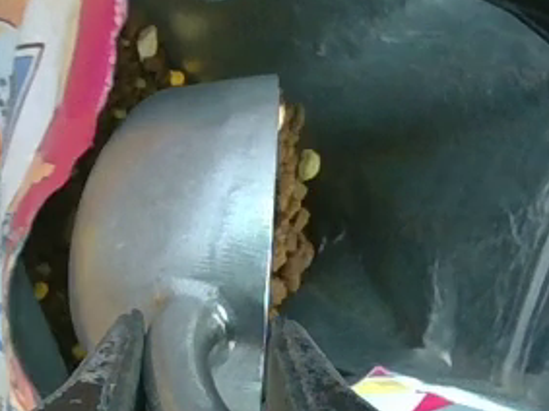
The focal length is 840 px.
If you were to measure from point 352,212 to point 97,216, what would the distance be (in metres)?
0.19

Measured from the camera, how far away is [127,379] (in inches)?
4.32

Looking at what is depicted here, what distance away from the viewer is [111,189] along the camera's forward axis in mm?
165

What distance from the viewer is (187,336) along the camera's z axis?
13.3 cm

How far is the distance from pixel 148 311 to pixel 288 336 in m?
0.03

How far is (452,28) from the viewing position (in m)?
0.28

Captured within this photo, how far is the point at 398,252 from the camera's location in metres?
0.33

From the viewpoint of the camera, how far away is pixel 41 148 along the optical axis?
0.18 meters

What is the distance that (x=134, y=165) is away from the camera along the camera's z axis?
0.17 m

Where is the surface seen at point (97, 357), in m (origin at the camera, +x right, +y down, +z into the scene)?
(-0.025, 0.022, 0.117)

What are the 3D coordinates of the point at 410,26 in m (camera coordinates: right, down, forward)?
(0.044, -0.059, 0.284)

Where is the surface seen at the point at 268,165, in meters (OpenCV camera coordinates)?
(-0.001, -0.007, 0.155)

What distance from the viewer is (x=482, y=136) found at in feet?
0.99

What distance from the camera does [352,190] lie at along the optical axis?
0.34 metres

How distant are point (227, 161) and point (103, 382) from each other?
0.201 ft
